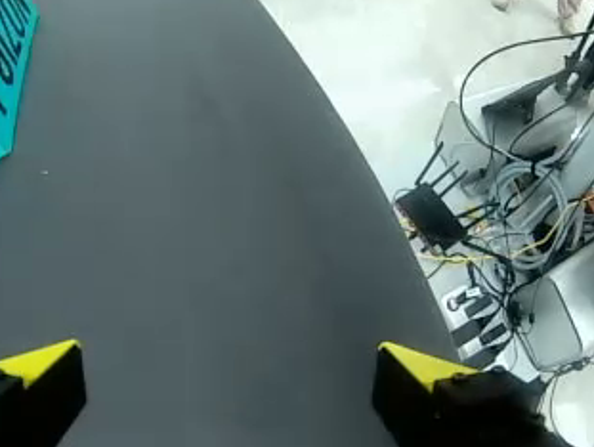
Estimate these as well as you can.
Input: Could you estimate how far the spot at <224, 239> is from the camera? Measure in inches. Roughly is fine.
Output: I'd estimate 15 in.
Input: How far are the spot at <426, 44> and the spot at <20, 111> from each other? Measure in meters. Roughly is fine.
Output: Around 1.69 m.
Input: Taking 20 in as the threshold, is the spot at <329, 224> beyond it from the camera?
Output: No
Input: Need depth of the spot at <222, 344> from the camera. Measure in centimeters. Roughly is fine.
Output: I'd estimate 33 cm.
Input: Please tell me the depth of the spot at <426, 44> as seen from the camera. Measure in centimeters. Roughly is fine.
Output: Depth: 166 cm.
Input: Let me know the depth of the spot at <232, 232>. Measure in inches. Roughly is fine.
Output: Depth: 15 in.
